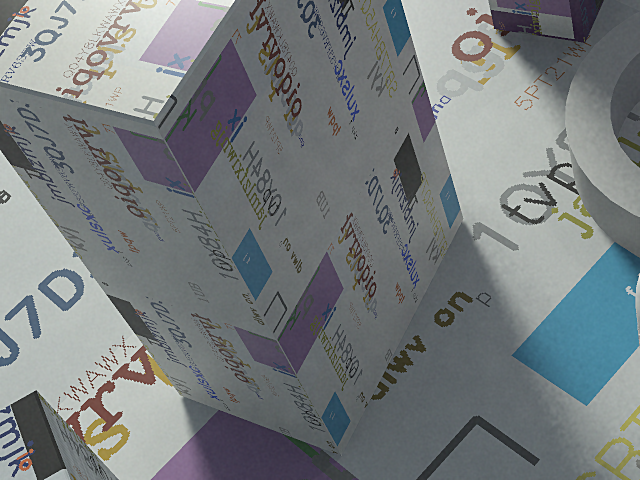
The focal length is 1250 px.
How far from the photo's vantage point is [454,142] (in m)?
0.462

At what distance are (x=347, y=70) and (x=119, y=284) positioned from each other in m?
0.092

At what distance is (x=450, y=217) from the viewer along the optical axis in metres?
0.430

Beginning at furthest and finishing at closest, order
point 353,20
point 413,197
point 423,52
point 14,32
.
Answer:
1. point 423,52
2. point 413,197
3. point 353,20
4. point 14,32

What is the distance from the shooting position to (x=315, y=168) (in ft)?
1.105

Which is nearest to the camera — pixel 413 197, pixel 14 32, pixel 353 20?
pixel 14 32

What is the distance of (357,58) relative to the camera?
1.122 feet

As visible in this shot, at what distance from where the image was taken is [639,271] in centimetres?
41.1

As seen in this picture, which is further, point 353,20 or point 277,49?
point 353,20

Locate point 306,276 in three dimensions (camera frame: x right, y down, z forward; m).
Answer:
(-0.004, 0.010, 0.348)

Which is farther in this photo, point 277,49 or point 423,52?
point 423,52

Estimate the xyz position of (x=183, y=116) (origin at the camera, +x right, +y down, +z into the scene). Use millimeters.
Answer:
(-30, -27, 278)

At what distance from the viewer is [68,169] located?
1.024 feet

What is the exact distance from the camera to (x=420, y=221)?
0.408 m

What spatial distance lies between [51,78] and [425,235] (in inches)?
6.46

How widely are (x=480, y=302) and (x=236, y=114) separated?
15.2 centimetres

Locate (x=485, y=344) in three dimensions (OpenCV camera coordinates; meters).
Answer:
(0.054, 0.034, 0.410)

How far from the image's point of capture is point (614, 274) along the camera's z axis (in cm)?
41.3

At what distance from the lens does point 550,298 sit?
41.4 cm

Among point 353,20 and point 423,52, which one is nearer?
point 353,20

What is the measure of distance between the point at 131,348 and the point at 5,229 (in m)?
0.087

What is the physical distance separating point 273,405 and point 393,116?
97 mm

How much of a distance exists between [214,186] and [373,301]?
0.109 meters
